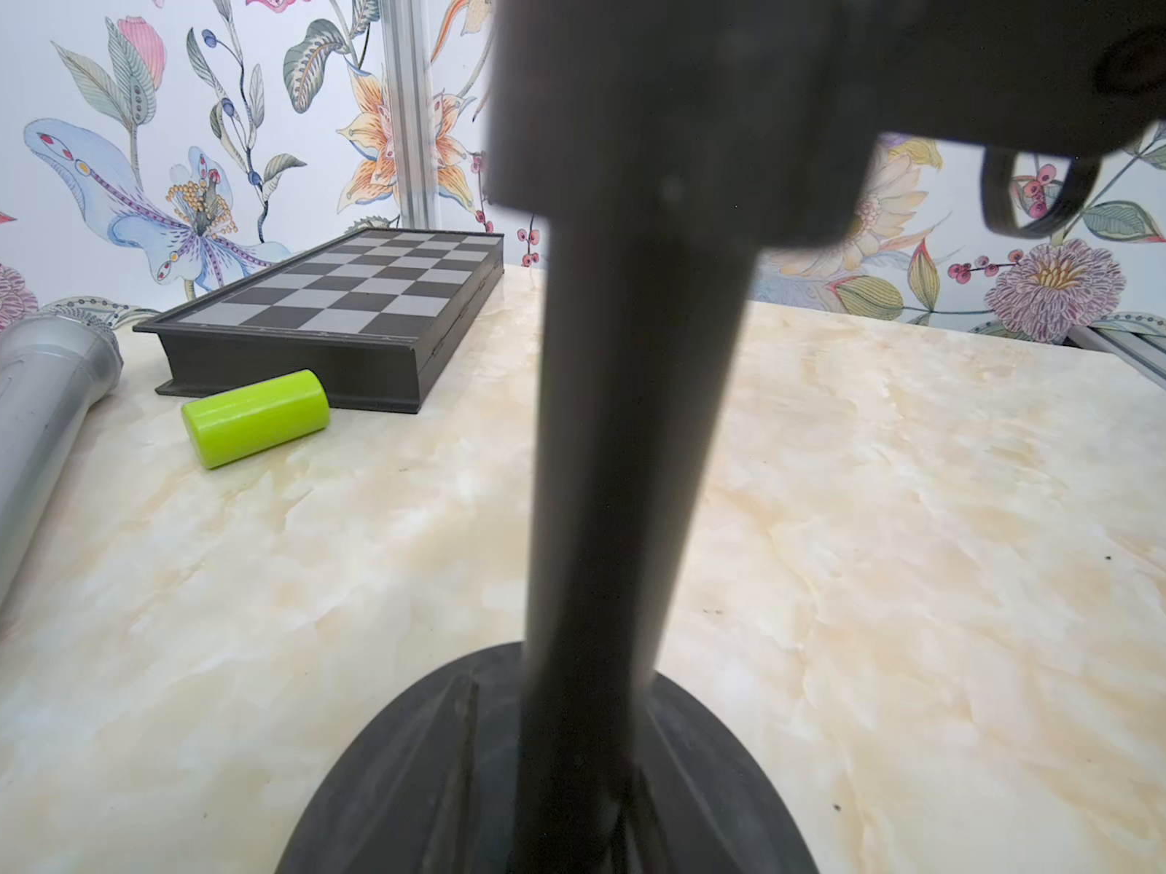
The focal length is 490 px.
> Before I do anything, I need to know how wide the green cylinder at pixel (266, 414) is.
To grasp the green cylinder at pixel (266, 414), the gripper must open about 3 cm.
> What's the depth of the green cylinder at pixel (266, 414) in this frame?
The camera sees the green cylinder at pixel (266, 414) at a depth of 23 cm.
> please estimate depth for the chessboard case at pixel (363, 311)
The chessboard case at pixel (363, 311) appears at a camera distance of 31 cm.
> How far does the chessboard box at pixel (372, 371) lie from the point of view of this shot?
The chessboard box at pixel (372, 371) lies at roughly 27 cm from the camera.
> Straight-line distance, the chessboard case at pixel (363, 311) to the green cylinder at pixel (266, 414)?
Measured in 3D, the distance from the chessboard case at pixel (363, 311) to the green cylinder at pixel (266, 414) is 10 cm.
